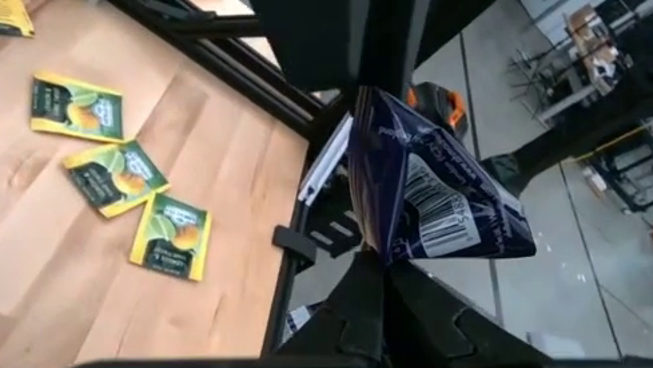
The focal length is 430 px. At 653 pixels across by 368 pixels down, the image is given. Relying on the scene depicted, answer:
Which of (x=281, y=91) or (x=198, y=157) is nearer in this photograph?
(x=198, y=157)

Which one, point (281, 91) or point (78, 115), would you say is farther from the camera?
point (281, 91)

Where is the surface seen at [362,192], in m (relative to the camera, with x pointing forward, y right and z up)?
(0.105, 0.009, -0.002)

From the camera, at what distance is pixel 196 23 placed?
0.52 meters

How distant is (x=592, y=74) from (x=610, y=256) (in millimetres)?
1801

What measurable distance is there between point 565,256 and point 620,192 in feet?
7.21

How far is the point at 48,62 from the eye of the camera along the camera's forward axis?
42.6cm

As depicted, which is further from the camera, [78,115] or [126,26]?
[126,26]

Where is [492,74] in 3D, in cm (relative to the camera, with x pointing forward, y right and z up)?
(425.9, 164.4, 108.2)

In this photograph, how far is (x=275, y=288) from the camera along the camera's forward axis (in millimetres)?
467

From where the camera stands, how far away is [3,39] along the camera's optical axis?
408mm

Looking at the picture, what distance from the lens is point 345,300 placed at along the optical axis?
0.254 ft

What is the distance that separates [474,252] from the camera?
98mm

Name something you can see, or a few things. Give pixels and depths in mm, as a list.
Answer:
- barcode (433,185): 99 mm

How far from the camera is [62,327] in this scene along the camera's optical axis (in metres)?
0.33

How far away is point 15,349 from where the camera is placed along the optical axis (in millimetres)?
301

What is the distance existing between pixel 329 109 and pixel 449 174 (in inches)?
20.01

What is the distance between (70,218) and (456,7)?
0.42 meters
